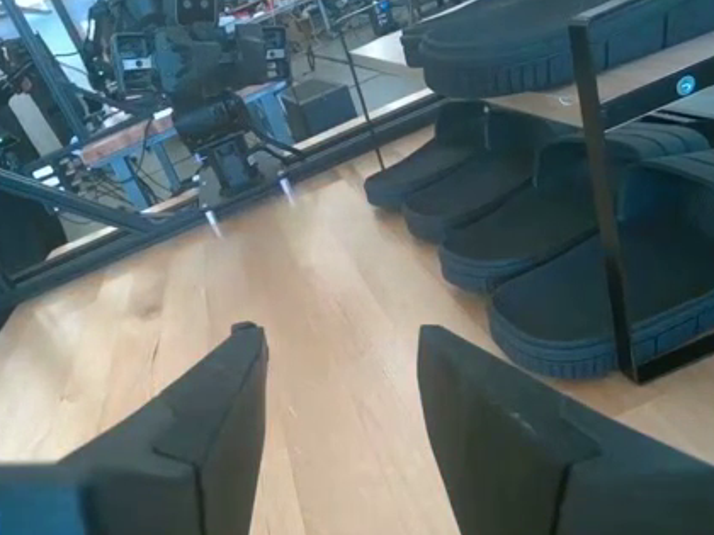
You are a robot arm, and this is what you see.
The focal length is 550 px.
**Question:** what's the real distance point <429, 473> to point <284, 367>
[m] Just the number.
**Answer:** 0.144

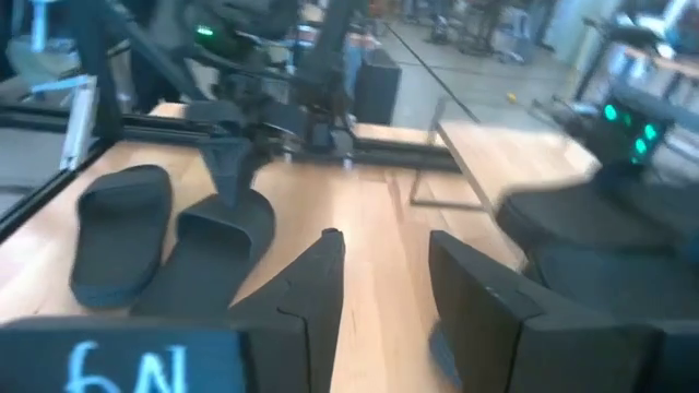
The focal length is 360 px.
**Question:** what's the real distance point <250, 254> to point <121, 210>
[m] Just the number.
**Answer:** 0.171

